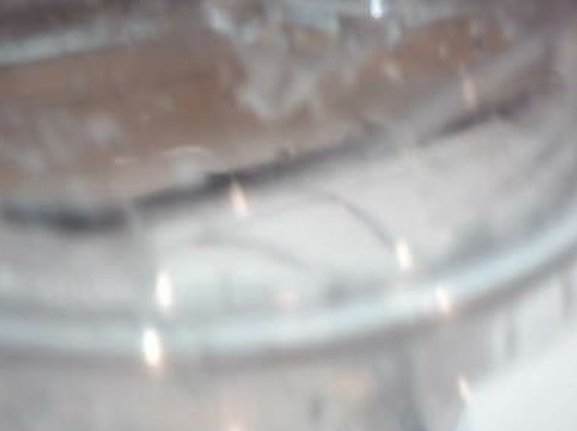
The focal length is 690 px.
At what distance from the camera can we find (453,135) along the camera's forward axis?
0.30 m

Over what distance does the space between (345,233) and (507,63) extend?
0.16 m

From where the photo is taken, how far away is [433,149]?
28.7cm

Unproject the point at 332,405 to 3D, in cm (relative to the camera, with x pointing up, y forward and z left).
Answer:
(-5.1, 18.6, -1.2)

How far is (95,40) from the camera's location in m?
0.34

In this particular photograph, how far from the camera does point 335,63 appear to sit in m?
0.35

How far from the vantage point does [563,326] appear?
0.21 metres

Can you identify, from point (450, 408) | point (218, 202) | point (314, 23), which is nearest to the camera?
point (450, 408)

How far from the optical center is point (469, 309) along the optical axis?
21.6 centimetres

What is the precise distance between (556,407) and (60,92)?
0.23 m

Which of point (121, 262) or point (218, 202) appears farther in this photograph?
point (218, 202)

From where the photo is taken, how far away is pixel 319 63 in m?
0.35

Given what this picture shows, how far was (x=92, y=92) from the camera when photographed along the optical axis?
30.9 centimetres

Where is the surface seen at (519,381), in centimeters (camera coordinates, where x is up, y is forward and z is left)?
(-4.6, 19.5, -6.3)

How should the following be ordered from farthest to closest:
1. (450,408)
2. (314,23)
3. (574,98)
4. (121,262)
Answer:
1. (314,23)
2. (574,98)
3. (121,262)
4. (450,408)

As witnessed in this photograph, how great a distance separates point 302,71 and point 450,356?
0.593 ft

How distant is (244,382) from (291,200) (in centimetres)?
8.5

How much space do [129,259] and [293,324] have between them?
0.200 feet

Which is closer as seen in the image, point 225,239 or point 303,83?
point 225,239

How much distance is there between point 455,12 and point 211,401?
0.29 m

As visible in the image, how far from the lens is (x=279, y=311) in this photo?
0.21 m

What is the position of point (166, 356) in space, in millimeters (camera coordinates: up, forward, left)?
(-40, 196, 35)

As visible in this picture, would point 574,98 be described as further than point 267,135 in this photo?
Yes
